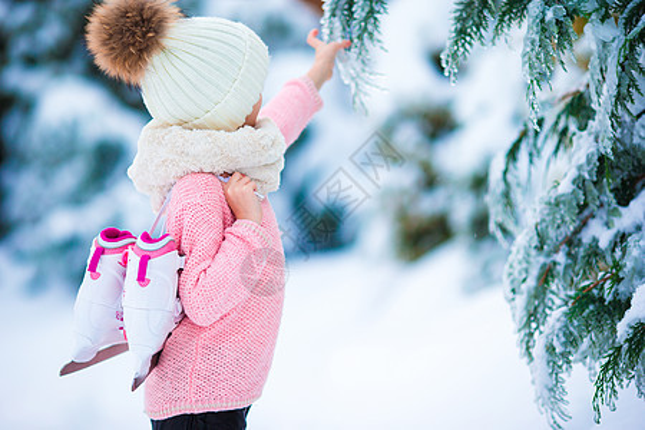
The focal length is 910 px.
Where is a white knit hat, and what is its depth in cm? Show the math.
Position in the image: (205, 75)
Opposite edges: (146, 105), (263, 43)
Span in the image = sqrt((263 - 146)**2 + (105 - 43)**2) = 132 px
Real span ~ 18.8 cm
Depth = focal length * real span / span in the image = 910 * 18.8 / 132 = 129.6 cm
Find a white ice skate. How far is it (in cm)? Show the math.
Position in the image: (151, 298)
Opposite edges: (135, 389), (158, 238)
Span in the image = sqrt((158 - 135)**2 + (389 - 238)**2) = 153 px
Real span ~ 20.4 cm
Depth = focal length * real span / span in the image = 910 * 20.4 / 153 = 121.3 cm
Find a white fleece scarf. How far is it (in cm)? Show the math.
Position in the image: (205, 156)
Opposite edges: (132, 162), (285, 148)
Span in the image = sqrt((285 - 132)**2 + (162 - 148)**2) = 154 px
Real span ~ 22.1 cm
Depth = focal length * real span / span in the image = 910 * 22.1 / 154 = 130.6 cm
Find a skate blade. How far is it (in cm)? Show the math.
Position in the image: (95, 360)
Opposite edges: (59, 373), (126, 346)
Span in the image = sqrt((126 - 59)**2 + (373 - 346)**2) = 72 px
Real span ~ 11.0 cm
Depth = focal length * real span / span in the image = 910 * 11.0 / 72 = 139.0 cm
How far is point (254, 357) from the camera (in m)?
1.31
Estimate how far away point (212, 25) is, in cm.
131.4
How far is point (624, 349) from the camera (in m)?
1.22
